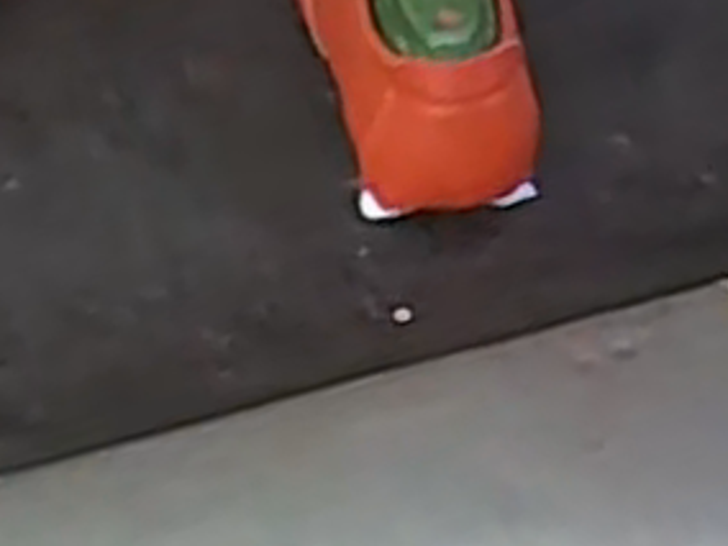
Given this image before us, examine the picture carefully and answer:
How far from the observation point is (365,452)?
1.900ft

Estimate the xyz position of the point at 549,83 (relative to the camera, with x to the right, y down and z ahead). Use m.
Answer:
(0.081, -0.082, 0.786)

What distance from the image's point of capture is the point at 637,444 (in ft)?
1.909

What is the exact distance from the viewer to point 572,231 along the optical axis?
71.6 cm

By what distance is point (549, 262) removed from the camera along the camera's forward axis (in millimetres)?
704

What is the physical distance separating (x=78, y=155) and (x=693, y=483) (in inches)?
12.09

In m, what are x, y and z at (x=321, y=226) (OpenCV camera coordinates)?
(-0.017, -0.018, 0.720)

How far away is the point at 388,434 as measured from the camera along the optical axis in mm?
584

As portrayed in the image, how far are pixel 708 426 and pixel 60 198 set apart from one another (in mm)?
285

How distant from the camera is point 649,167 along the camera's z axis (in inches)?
29.40

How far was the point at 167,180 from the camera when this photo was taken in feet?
2.418

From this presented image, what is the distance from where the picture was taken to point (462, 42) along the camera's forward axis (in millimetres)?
676

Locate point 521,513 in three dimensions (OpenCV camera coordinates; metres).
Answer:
(0.048, 0.073, 0.562)

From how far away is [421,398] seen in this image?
597 mm
